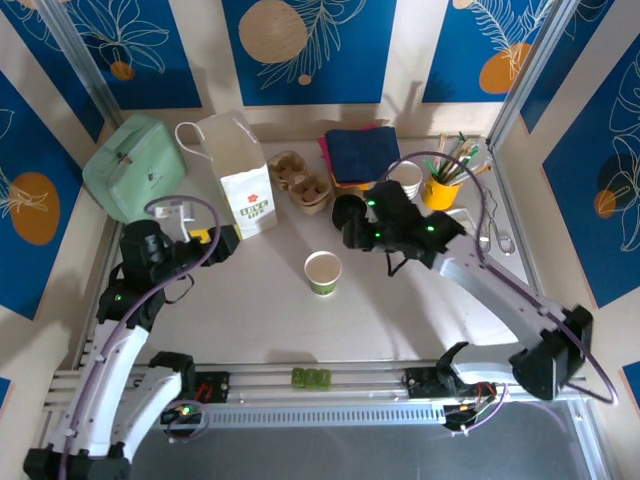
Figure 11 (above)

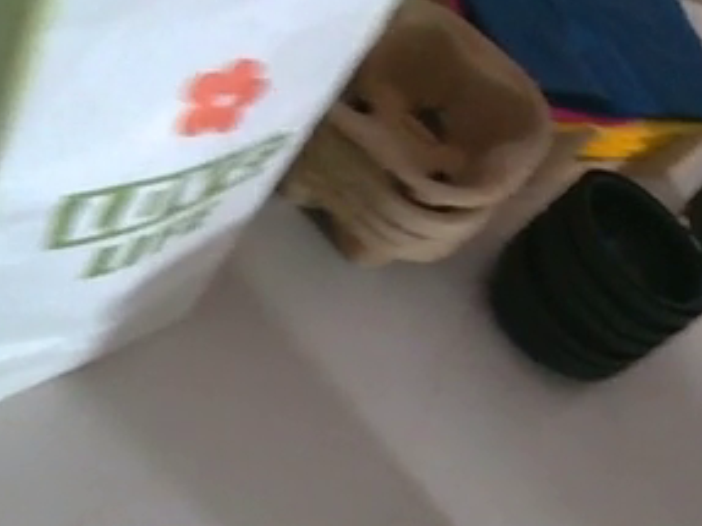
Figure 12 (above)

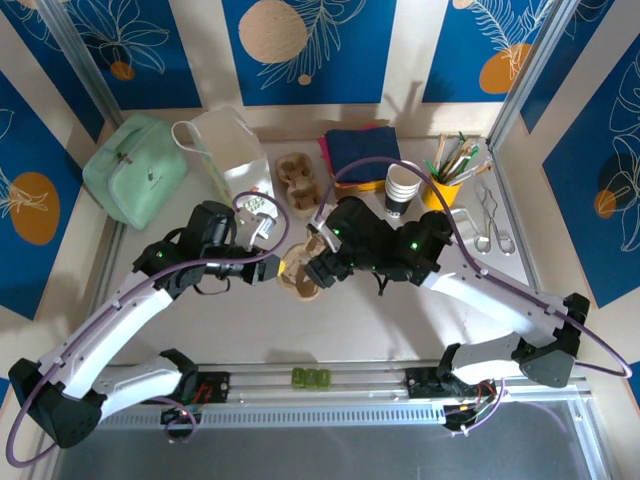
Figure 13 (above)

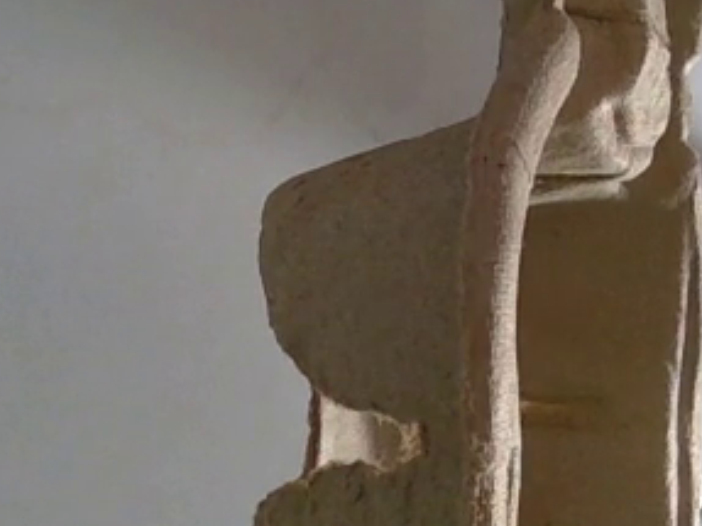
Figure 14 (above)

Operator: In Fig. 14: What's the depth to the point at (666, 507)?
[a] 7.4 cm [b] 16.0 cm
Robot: [b] 16.0 cm
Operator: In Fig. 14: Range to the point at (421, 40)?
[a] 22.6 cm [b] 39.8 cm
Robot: [b] 39.8 cm
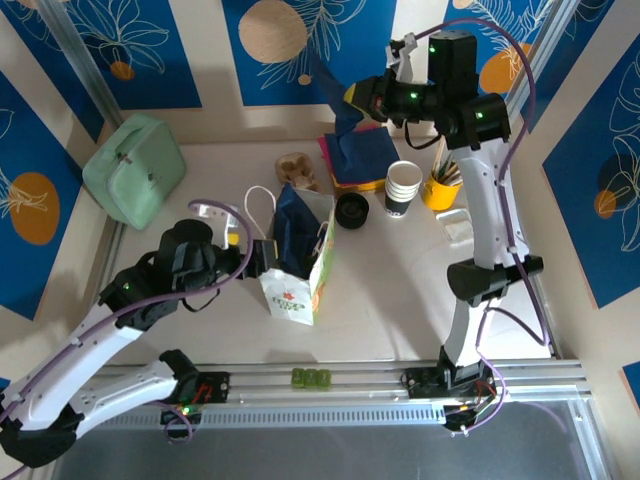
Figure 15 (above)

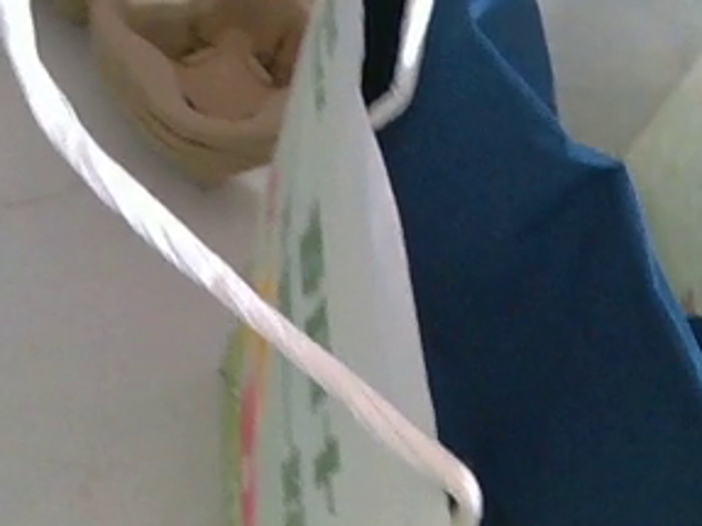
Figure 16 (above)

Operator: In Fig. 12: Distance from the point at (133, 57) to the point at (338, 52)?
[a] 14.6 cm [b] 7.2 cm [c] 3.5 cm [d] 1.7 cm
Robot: [b] 7.2 cm
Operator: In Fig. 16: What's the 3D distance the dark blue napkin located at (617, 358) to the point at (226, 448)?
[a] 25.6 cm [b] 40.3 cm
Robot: [a] 25.6 cm
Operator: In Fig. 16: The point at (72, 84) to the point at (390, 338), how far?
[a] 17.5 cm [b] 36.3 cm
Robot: [b] 36.3 cm
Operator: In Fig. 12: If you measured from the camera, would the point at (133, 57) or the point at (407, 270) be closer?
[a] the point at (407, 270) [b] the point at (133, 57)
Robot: [b] the point at (133, 57)
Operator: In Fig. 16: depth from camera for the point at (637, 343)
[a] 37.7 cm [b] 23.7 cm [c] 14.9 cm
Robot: [c] 14.9 cm
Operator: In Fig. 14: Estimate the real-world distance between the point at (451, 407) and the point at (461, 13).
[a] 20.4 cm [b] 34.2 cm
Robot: [b] 34.2 cm
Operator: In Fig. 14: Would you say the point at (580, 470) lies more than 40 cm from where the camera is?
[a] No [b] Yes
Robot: [a] No
